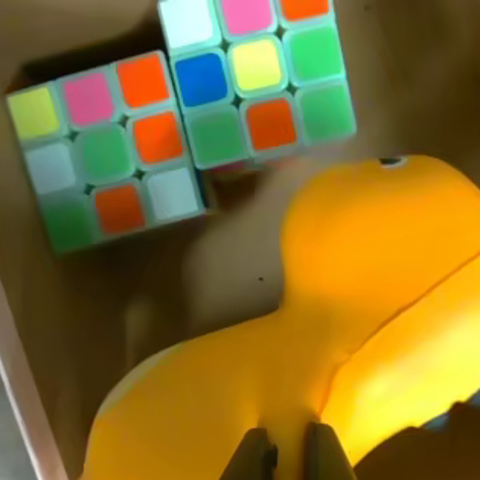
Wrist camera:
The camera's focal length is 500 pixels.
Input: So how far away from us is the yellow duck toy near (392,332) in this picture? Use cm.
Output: Around 11 cm.
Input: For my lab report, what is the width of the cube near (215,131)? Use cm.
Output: Around 2 cm.
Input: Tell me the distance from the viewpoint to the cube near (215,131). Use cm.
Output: Around 17 cm.
